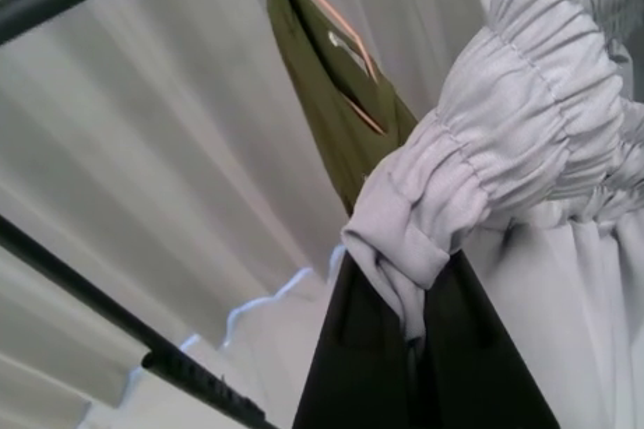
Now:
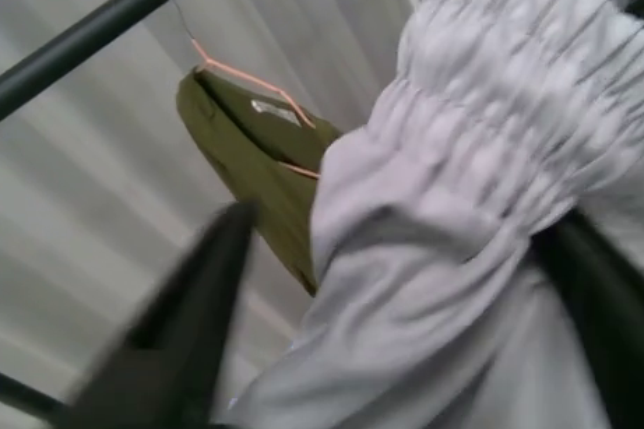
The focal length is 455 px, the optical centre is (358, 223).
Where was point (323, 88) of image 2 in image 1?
[383, 23]
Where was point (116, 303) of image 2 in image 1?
[139, 197]
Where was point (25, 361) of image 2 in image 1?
[47, 233]
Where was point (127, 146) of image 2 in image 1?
[177, 42]
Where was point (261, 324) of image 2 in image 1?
[272, 246]
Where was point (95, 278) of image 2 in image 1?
[123, 168]
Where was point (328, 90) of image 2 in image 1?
[389, 25]
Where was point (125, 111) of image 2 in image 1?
[180, 4]
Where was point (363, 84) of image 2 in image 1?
[425, 27]
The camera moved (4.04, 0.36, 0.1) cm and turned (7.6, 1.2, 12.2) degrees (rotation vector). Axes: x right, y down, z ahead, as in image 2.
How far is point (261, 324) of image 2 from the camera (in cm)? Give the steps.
Same point in image 1: (272, 246)
Lens distortion: small
Corrected for the turn = (272, 246) rotated by (-7.6, -1.2, -12.2) degrees = (274, 326)
Shift in x = 274 - 261 = 13 px
Pixels from centre = 274 - 358 = -84 px
Depth = (focal length × move right - pixels from centre × move ahead) / shift = (455 × 4.04 - (-84) × 0.1) / 13 = (1838.2 - (-8.4)) / 13 = 1846.6 / 13 = 142.0 cm
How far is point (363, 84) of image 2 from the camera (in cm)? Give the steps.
Same point in image 1: (425, 27)
Lens distortion: small
Corrected for the turn = (425, 27) rotated by (-7.6, -1.2, -12.2) degrees = (378, 87)
Shift in x = 378 - 363 = 15 px
Pixels from centre = 378 - 358 = 20 px
Depth = (focal length × move right - pixels from centre × move ahead) / shift = (455 × 4.04 - 20 × 0.1) / 15 = (1838.2 - 2) / 15 = 1836.2 / 15 = 122.4 cm
